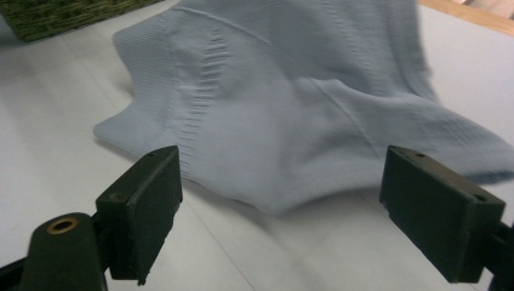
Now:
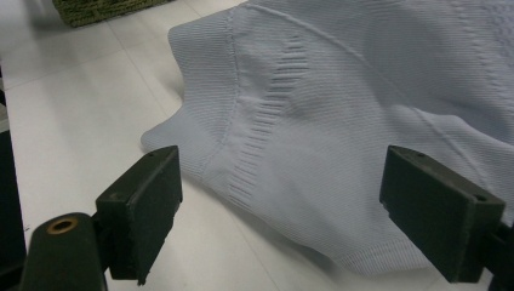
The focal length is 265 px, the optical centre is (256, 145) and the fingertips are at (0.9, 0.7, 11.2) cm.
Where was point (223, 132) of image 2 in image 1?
[166, 118]
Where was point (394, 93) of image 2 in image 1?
[297, 69]
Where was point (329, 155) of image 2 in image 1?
[252, 125]
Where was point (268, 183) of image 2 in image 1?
[202, 153]
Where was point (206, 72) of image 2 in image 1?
[148, 68]
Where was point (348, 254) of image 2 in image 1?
[265, 197]
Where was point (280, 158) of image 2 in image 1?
[213, 132]
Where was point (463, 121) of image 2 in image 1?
[341, 82]
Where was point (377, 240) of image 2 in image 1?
[286, 182]
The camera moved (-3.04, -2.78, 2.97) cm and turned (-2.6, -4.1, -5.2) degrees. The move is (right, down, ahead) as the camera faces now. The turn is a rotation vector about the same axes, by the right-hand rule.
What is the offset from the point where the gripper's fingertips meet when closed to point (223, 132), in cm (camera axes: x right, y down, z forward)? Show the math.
In image 1: (166, 118)
Lens distortion: small
Without the rotation = (166, 118) rotated by (2.6, 4.1, 5.2) degrees = (189, 99)
Disparity in x = 189 - 223 = -34 px
Pixels from centre = 189 - 256 = -67 px
Depth = (focal length · move right - pixels from centre · move ahead) / disparity = (265 · (-3.04) - (-67) · 2.97) / (-34) = (-805.6 - (-198.99)) / (-34) = -606.61 / (-34) = 17.8 cm
Right of the camera = (x - centre x) · depth / focal length = (223 - 256) · 17.8 / 265 = -2.2 cm
Down from the camera = (y - centre y) · depth / focal length = (132 - 145) · 17.8 / 265 = -0.9 cm
From the fingertips = (right, down, depth) - fingertips = (-2.2, -0.9, 17.8) - (0.9, 0.7, 11.2) = (-3.1, -1.6, 6.6) cm
Between the fingers? no
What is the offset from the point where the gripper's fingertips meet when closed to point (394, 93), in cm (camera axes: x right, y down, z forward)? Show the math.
In image 1: (297, 69)
Lens distortion: small
Without the rotation = (297, 69) rotated by (2.6, 4.1, 5.2) degrees = (325, 60)
Disparity in x = 325 - 394 = -69 px
Pixels from centre = 325 - 256 = 69 px
Depth = (focal length · move right - pixels from centre · move ahead) / disparity = (265 · (-3.04) - 69 · 2.97) / (-69) = (-805.6 - 204.93) / (-69) = -1010.53 / (-69) = 14.6 cm
Right of the camera = (x - centre x) · depth / focal length = (394 - 256) · 14.6 / 265 = 7.6 cm
Down from the camera = (y - centre y) · depth / focal length = (93 - 145) · 14.6 / 265 = -2.9 cm
From the fingertips = (right, down, depth) - fingertips = (7.6, -2.9, 14.6) - (0.9, 0.7, 11.2) = (6.7, -3.6, 3.4) cm
Between the fingers? no
